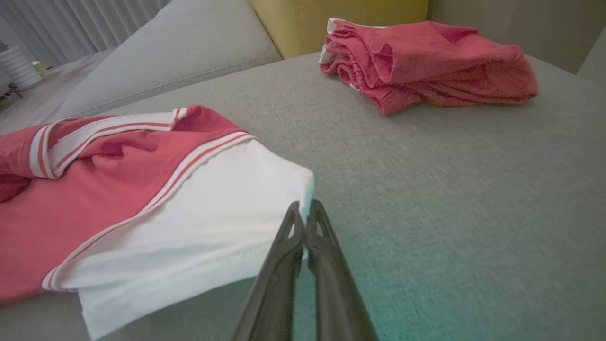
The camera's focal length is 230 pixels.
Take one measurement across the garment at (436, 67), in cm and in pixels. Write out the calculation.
True size ≈ 19.6 cm
Edges: (319, 65), (532, 70)
Apparent size = √((532 - 319)² + (70 - 65)²) = 213 px
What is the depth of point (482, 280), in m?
0.118
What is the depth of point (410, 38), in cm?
22.0
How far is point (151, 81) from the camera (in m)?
0.509
